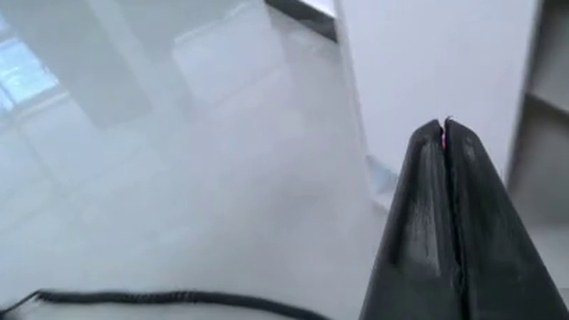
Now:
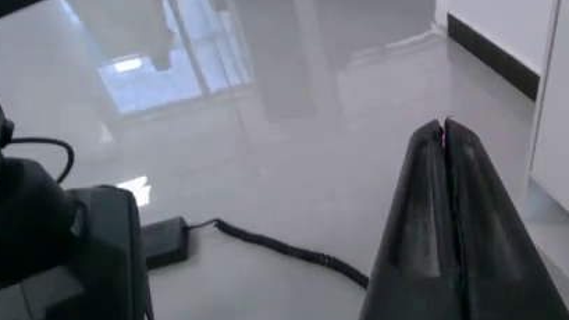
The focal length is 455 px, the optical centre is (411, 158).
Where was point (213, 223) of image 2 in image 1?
[34, 296]
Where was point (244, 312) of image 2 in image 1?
out of view
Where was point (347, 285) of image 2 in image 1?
[212, 317]
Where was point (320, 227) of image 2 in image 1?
[167, 261]
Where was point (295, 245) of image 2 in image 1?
[142, 291]
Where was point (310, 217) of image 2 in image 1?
[153, 253]
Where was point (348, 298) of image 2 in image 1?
out of view
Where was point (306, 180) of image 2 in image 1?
[138, 211]
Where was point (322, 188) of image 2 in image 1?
[159, 216]
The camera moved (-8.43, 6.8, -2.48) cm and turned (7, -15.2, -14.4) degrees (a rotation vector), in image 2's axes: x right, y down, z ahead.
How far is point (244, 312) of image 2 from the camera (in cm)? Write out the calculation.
Same point in image 1: out of view, so can't triangulate
Depth by eye ≈ 81.7 cm
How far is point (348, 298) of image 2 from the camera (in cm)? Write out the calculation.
Same point in image 1: out of view, so can't triangulate
Depth by eye ≈ 82.8 cm
